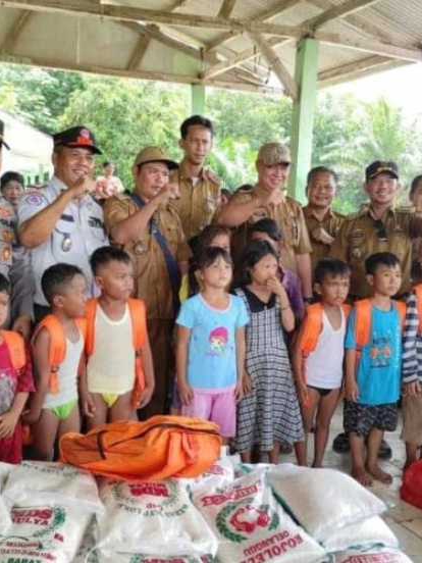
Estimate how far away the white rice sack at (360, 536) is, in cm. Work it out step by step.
Opposite edges: (322, 543), (397, 538)
True span ≈ 26.7 cm
Apparent span = √((397 - 322)² + (543 - 538)²) = 75 px
Focal length ≈ 590 px
Depth = focal length · true span / apparent span = 590 · 26.7 / 75 = 210.0 cm
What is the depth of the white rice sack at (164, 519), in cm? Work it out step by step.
Opposite edges: (95, 539), (216, 538)
True span ≈ 39.5 cm
Apparent span = √((216 - 95)² + (539 - 538)²) = 121 px
Depth = focal length · true span / apparent span = 590 · 39.5 / 121 = 192.6 cm
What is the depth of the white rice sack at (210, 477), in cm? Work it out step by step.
Opposite edges: (228, 449), (188, 491)
True span ≈ 22.1 cm
Apparent span = √((228 - 188)² + (491 - 449)²) = 58 px
Depth = focal length · true span / apparent span = 590 · 22.1 / 58 = 224.8 cm
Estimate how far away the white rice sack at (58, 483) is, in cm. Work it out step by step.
Opposite edges: (4, 484), (98, 489)
True span ≈ 32.6 cm
Apparent span = √((98 - 4)² + (489 - 484)²) = 94 px
Depth = focal length · true span / apparent span = 590 · 32.6 / 94 = 204.6 cm
